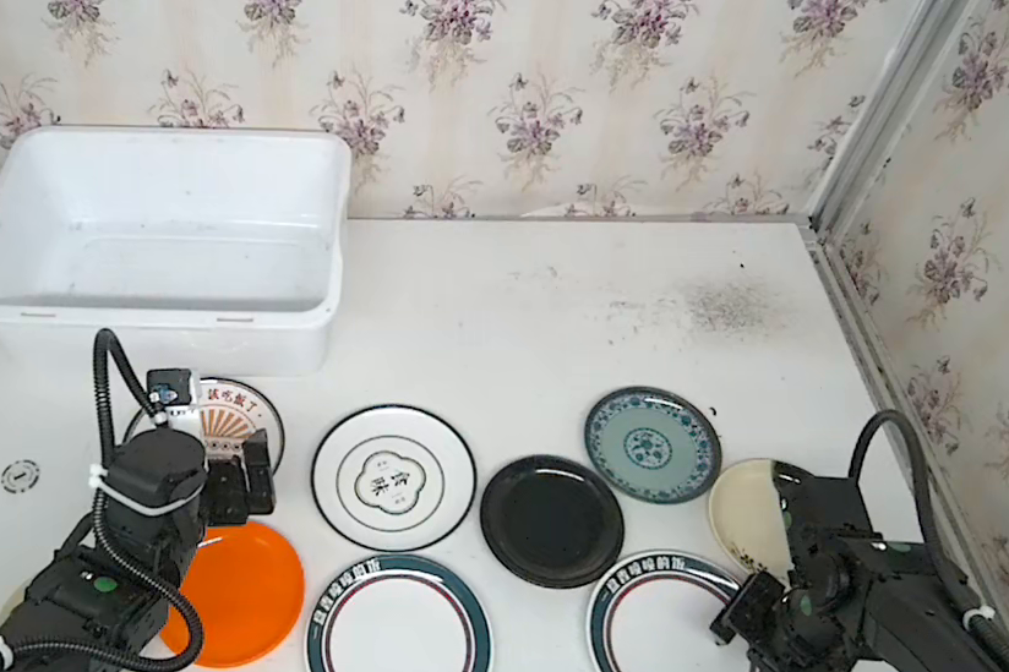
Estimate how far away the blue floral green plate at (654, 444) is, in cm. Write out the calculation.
Physical size ~ 15.3 cm
Edges: (592, 407), (716, 481)
Size in pixels = sqrt((716 - 592)**2 + (481 - 407)**2) = 144 px
Focal length ~ 890 px
Depth = focal length * physical size / size in pixels = 890 * 15.3 / 144 = 94.6 cm
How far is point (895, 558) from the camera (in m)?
0.628
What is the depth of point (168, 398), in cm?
72.7
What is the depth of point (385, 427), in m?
1.010
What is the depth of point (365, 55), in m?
1.124
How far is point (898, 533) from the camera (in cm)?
100.2
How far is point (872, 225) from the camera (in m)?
1.212
